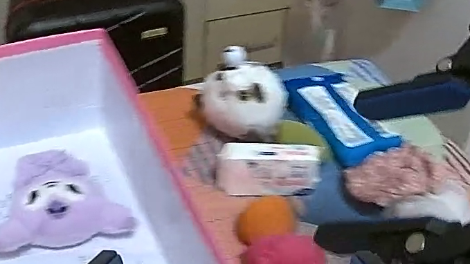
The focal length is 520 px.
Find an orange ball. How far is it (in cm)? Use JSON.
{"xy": [266, 220], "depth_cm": 38.7}
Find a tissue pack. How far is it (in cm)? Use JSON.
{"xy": [268, 166], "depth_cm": 43.1}
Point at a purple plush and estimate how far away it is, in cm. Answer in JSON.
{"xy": [61, 208], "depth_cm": 36.8}
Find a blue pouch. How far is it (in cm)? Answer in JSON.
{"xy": [335, 121], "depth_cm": 50.2}
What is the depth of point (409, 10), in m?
1.032
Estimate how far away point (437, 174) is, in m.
0.436
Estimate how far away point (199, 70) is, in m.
1.439
